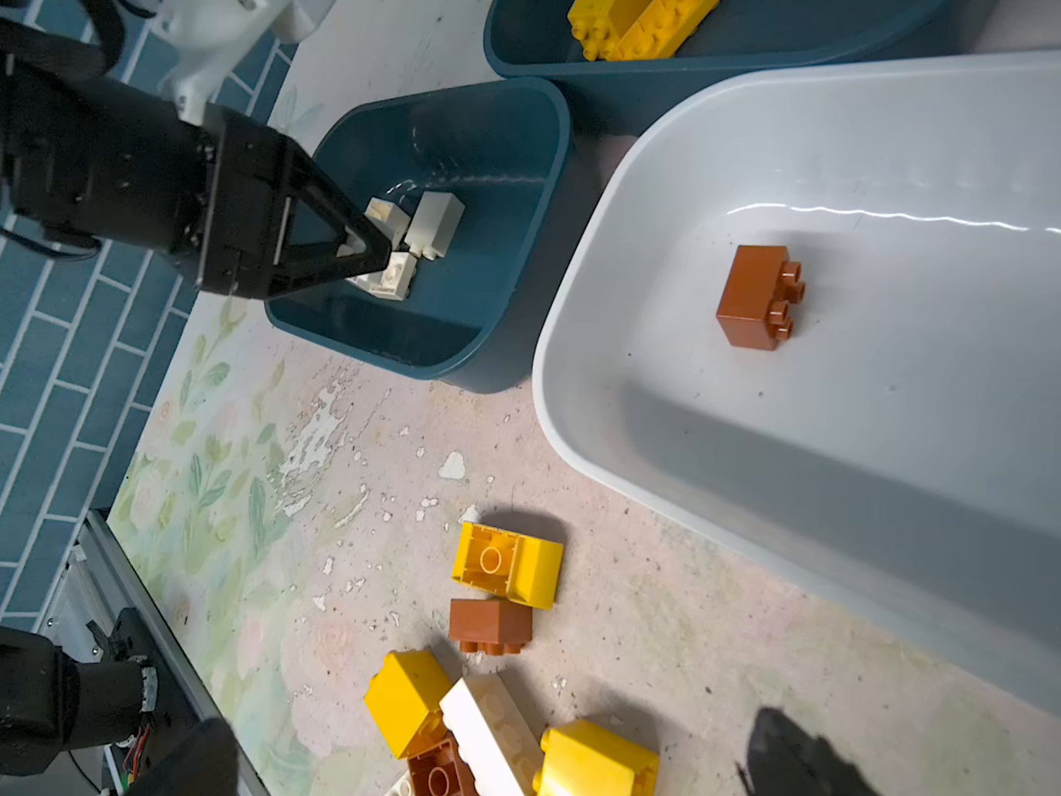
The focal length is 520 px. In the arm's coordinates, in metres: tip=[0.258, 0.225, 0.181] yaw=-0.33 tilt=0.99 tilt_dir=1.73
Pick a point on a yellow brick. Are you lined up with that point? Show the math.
Yellow brick: at (507, 564)
Where the gripper would land if lowered vertically: (708, 691)
Offset right in the picture: about -0.088 m
Offset up in the picture: about 0.056 m
Picture right, in the arm's axes = (cos(yaw), sin(yaw)) = (cos(-0.33), sin(-0.33)) = (0.946, -0.324)
Picture up, in the arm's axes = (-sin(yaw), cos(yaw)) = (0.324, 0.946)
Move = offset right * picture right + offset up * picture up = -0.088 * (0.946, -0.324) + 0.056 * (0.324, 0.946) = (-0.065, 0.081) m
Target = tip + move = (0.258, 0.225) + (-0.065, 0.081) = (0.193, 0.306) m
Distance to move = sqrt((-0.065)^2 + 0.081^2) = 0.104 m
Lined up (within 0.02 m)? 0.104 >= 0.02, so no
